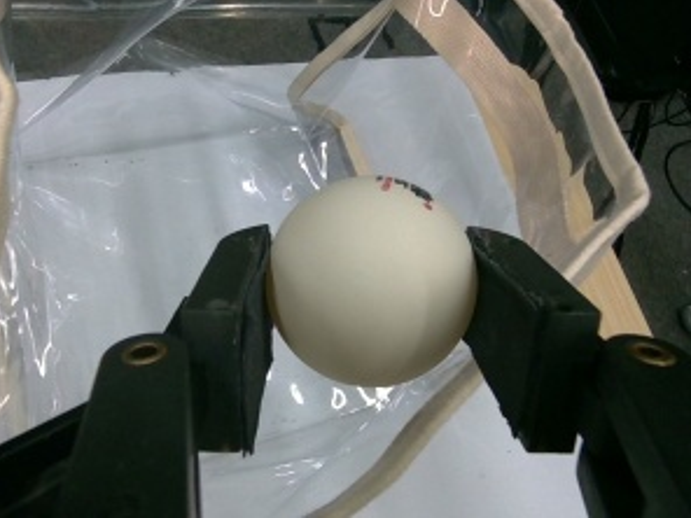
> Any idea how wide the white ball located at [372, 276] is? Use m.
Approximately 0.036m.
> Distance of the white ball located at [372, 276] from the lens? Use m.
Approximately 0.082m.
